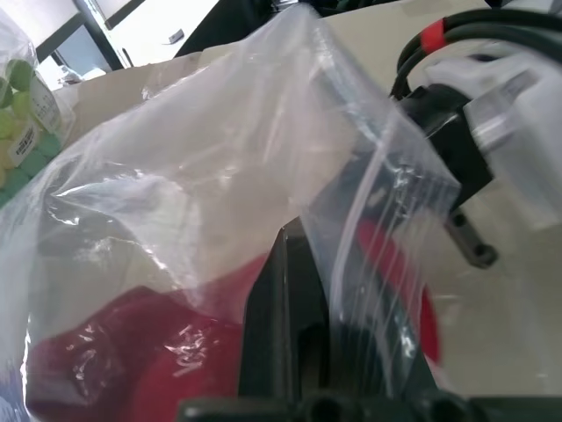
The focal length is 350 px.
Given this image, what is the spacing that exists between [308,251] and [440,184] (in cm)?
6.0

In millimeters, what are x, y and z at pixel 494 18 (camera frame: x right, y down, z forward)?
(71, -65, 113)

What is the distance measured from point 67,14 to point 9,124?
882 mm

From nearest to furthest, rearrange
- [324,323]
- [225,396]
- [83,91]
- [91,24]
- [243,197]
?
[324,323] < [225,396] < [243,197] < [83,91] < [91,24]

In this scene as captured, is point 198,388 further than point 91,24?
No

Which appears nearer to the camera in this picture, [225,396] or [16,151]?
[225,396]

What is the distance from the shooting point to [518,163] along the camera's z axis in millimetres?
112

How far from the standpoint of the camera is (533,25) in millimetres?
106

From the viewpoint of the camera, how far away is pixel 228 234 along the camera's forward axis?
6.87 inches

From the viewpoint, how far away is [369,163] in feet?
0.341

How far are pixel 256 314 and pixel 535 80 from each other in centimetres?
11.1

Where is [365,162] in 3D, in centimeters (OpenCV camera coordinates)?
(2.6, -1.6, 10.8)

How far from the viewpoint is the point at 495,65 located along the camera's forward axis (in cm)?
11.5

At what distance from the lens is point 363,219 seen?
0.298 ft

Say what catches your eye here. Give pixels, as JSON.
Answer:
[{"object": "bag", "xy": [220, 168]}]

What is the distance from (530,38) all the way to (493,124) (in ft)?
0.089

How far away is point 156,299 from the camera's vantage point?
13.7 cm

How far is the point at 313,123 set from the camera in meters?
0.182
